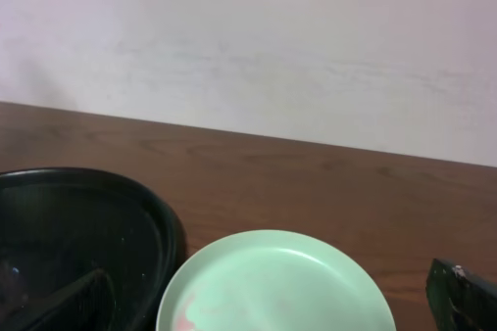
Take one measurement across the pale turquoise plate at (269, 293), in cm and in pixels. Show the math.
True span ≈ 18.4 cm
Edges: (166, 291), (379, 291)
Span in the image = 379 − 166 = 213 px
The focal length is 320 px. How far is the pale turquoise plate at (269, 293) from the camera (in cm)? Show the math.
Depth = focal length × true span / span in the image = 320 × 18.4 / 213 = 27.6 cm
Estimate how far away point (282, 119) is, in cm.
61.1
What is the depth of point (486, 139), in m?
0.55
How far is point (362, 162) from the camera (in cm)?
56.4
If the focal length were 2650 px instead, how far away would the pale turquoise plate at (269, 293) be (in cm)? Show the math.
Depth = focal length × true span / span in the image = 2650 × 18.4 / 213 = 228.9 cm
